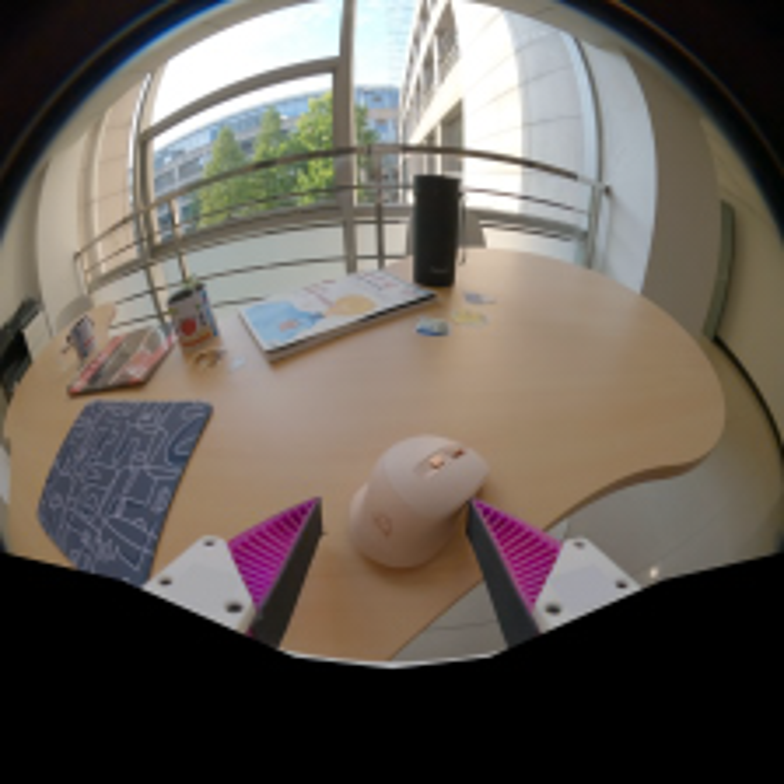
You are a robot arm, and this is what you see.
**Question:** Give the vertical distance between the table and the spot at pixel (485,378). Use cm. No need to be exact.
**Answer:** 0 centimeters

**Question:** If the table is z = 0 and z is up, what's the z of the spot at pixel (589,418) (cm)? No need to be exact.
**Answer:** 0 centimeters

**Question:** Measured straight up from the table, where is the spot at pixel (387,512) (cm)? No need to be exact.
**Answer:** 4 centimeters

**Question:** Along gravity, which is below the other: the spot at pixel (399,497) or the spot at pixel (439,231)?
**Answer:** The spot at pixel (399,497)

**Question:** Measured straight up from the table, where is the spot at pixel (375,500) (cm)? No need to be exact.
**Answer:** 4 centimeters

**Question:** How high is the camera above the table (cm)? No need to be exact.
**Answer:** 20 centimeters

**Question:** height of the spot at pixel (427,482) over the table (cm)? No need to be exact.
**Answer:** 5 centimeters

